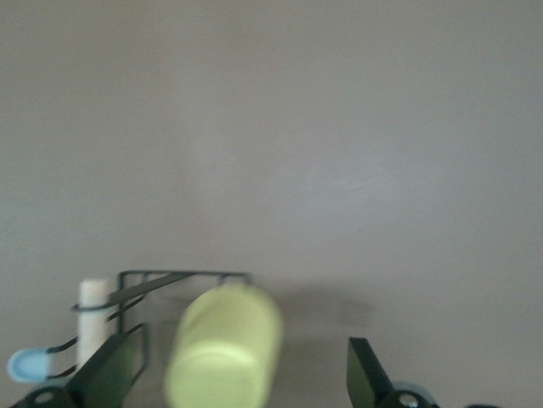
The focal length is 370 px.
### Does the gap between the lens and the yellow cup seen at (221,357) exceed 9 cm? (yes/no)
yes

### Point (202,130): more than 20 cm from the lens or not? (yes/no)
yes

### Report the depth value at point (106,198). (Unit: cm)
38.0

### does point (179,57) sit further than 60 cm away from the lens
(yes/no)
no

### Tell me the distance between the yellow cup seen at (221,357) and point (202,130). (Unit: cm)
25.0

